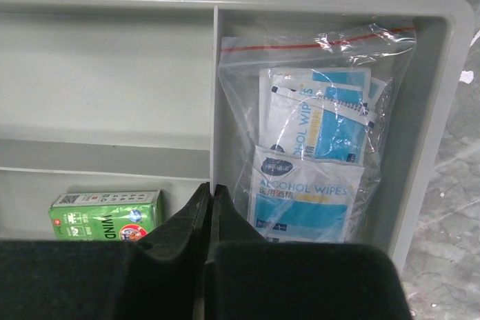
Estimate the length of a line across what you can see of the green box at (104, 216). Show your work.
True size ≈ 5.7 cm
Edge pixels: (52, 218), (161, 215)
Size in the image = √((161 - 52)² + (218 - 215)²) = 109 px
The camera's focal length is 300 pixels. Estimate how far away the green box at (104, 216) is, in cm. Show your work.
Distance = focal length × true size / size in the image = 300 × 5.7 / 109 = 15.7 cm
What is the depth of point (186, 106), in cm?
15.2
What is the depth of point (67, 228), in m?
0.156
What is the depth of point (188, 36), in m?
0.141
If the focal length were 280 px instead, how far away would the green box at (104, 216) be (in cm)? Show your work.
Distance = focal length × true size / size in the image = 280 × 5.7 / 109 = 14.6 cm
